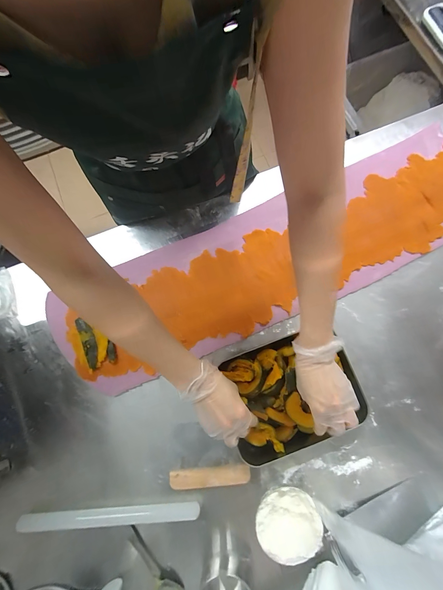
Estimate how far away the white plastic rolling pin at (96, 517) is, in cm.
46.0
